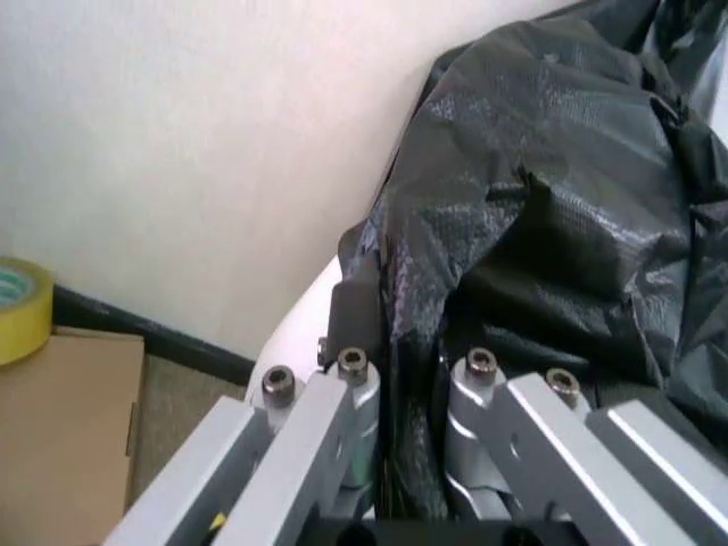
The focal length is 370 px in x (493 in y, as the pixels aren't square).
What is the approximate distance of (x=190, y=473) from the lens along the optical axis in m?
0.063

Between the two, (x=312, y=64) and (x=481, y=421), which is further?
(x=312, y=64)

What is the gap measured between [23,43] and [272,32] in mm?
214

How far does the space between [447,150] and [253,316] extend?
419 mm

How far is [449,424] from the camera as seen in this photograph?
0.292 feet

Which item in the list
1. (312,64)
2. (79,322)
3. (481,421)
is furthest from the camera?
(79,322)

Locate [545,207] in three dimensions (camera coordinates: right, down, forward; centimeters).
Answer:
(5.5, -1.5, 11.1)

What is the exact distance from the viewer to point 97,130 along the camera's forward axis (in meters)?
0.350

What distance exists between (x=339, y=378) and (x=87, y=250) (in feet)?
1.542

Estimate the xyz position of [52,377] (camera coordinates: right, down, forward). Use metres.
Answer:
(-0.348, 0.086, 0.410)

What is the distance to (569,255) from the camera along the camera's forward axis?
116 millimetres

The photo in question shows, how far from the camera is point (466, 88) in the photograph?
12.6cm

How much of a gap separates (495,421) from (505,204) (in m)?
0.052

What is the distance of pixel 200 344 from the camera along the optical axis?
524 millimetres

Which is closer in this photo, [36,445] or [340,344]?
[340,344]

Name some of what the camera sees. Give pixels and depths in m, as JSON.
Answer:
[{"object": "bin", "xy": [546, 216], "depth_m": 0.112}]

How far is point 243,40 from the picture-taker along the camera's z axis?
1.017ft

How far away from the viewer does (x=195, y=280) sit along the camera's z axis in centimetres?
45.8
